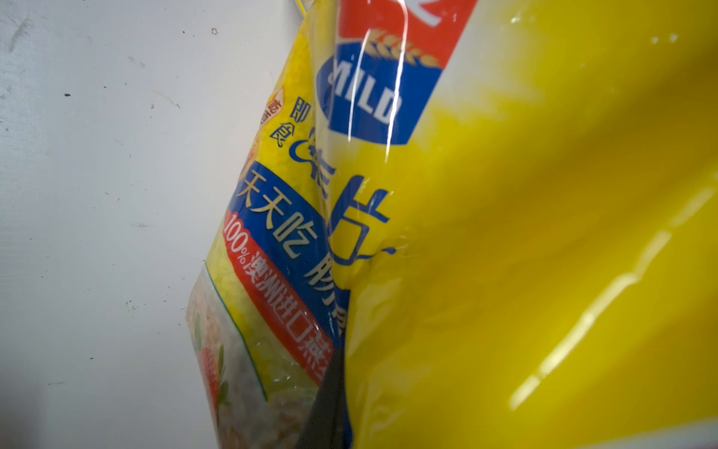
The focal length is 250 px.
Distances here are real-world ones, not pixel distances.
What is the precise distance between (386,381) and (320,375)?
28mm

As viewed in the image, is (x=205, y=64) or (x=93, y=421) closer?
(x=205, y=64)

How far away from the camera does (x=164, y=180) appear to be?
20.3 cm

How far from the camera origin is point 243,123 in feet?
0.728

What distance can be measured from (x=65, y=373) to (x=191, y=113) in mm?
228

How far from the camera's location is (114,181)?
0.611 ft

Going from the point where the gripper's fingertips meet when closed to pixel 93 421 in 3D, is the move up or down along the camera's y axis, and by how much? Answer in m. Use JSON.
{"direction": "down", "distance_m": 0.125}

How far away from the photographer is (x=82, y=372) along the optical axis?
0.710ft

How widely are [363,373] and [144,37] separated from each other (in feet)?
0.768

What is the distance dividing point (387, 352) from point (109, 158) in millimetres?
228

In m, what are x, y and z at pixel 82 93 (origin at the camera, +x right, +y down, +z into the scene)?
(-0.176, -0.076, 0.162)

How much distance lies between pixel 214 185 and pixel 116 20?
0.375 feet

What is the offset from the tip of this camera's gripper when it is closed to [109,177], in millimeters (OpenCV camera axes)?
(-181, -79, 89)

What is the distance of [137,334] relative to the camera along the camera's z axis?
0.232 metres

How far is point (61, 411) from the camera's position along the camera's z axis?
21.7 centimetres

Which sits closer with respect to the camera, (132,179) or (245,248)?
(245,248)

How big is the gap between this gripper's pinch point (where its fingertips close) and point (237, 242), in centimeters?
7.2

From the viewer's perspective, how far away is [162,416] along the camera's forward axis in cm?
27.5

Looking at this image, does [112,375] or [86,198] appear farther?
[112,375]

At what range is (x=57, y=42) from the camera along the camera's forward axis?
5.91 inches

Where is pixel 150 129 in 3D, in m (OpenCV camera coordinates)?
(-0.153, -0.063, 0.188)

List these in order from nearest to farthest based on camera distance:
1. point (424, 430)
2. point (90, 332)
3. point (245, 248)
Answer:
point (424, 430) → point (245, 248) → point (90, 332)

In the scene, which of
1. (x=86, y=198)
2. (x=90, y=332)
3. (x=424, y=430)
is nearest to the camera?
(x=424, y=430)

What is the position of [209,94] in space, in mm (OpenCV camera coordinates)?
(-116, -93, 201)

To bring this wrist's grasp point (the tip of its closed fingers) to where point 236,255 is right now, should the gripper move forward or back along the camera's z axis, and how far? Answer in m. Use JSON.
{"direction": "forward", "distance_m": 0.019}

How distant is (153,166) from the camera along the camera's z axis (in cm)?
19.6

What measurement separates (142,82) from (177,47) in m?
0.033
